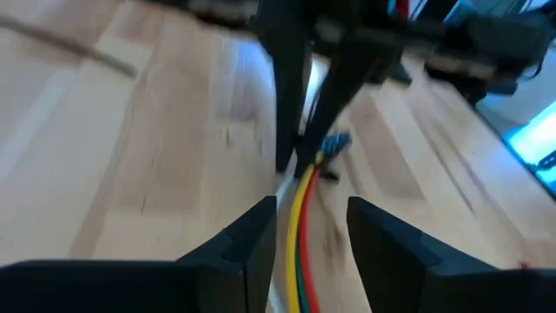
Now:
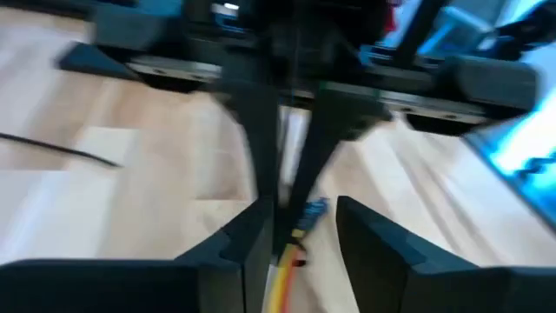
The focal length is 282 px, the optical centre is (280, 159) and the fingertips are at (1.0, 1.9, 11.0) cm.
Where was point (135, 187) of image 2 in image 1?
[155, 99]
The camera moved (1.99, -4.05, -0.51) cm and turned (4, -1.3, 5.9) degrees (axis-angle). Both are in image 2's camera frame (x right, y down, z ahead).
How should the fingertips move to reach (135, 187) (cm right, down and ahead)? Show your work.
In image 1: (155, 99)
Lens distortion: small
Without the rotation = (155, 99) rotated by (-4, 1.3, -5.9) degrees = (159, 132)
Disparity in y = 132 - 187 = -55 px
Pixels from centre = 132 - 159 = -27 px
Depth = (focal length * move down - pixels from centre * move ahead) / disparity = (282 * (-4.05) - (-27) * (-0.51)) / (-55) = (-1142.1 - 13.77) / (-55) = -1155.87 / (-55) = 21.0 cm
Right of the camera = (x - centre x) * depth / focal length = (135 - 280) * 21.0 / 282 = -10.8 cm
Down from the camera = (y - centre y) * depth / focal length = (187 - 159) * 21.0 / 282 = 2.1 cm
Offset = (right, down, depth) - fingertips = (-10.8, 2.1, 21.0) - (1.0, 1.9, 11.0) = (-11.8, 0.2, 10.0) cm
Would closing now pinch that exact spot? no
